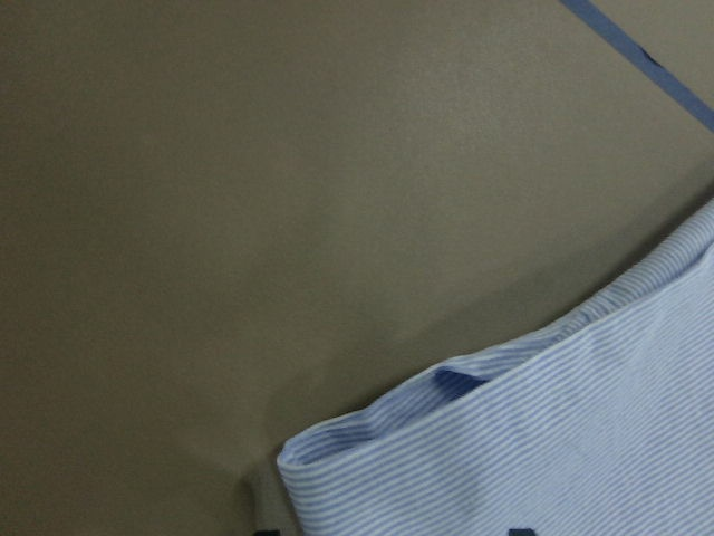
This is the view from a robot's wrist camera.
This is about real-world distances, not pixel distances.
- What's the as-the-crow-flies distance from the spot at pixel (314, 161) to the spot at pixel (623, 118)? Don't use digits.
- Fourteen centimetres
- Does the spot at pixel (243, 318) appear deeper in the image than the spot at pixel (549, 131)? Return a boolean.
- False
- In the actual world, the spot at pixel (447, 107) is how far from the spot at pixel (531, 305)? Don't use digits.
- Eight centimetres
- How far is the spot at pixel (531, 305) from me, looking through this camera? Don't use digits.
- Twenty centimetres
- dist the spot at pixel (243, 318) to the spot at pixel (549, 131)? Don't use digits.
- Fourteen centimetres
